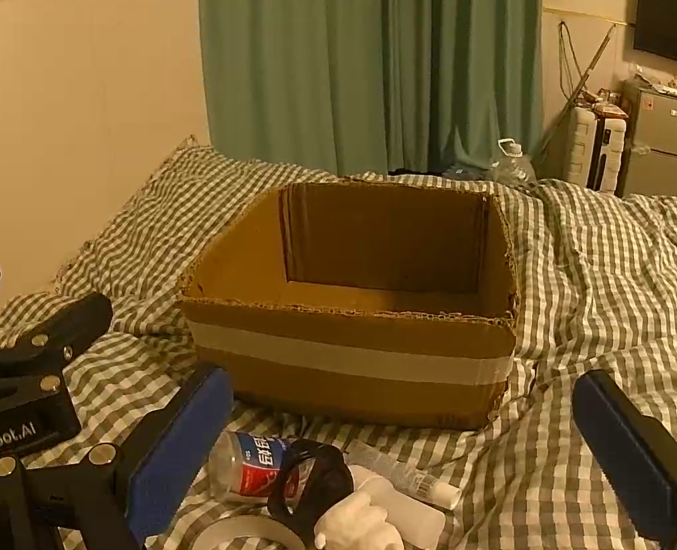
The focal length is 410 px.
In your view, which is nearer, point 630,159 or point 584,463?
point 584,463

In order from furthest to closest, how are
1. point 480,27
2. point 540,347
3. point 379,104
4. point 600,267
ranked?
1. point 379,104
2. point 480,27
3. point 600,267
4. point 540,347

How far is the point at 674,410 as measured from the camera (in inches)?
9.90

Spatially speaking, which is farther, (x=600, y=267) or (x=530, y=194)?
(x=530, y=194)

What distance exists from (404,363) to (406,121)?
2.423 metres

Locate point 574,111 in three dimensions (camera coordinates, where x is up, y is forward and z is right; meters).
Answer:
(0.811, 1.669, 1.149)

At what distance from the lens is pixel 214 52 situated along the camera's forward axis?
1.086 meters

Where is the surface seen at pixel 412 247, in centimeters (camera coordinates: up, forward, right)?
(3.4, 50.2, 9.1)

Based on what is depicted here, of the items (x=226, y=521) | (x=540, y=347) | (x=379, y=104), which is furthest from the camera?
(x=379, y=104)

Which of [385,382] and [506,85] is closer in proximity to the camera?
[385,382]

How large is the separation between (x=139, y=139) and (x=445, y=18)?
1.949 metres

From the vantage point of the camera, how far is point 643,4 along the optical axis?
137.6cm

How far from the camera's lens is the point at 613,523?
18.6 cm

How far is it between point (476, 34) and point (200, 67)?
1.685m

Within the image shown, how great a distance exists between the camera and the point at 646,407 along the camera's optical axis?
0.874ft

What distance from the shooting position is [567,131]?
6.374ft

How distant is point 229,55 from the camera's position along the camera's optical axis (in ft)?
3.759

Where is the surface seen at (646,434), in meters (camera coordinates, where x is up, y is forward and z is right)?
(-0.037, 0.065, 0.065)

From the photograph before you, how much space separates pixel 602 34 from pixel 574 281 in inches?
82.63

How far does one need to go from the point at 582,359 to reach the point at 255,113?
1297 millimetres

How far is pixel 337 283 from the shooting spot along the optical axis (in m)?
0.560

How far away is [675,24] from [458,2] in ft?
4.236

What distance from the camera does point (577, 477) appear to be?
0.229 meters
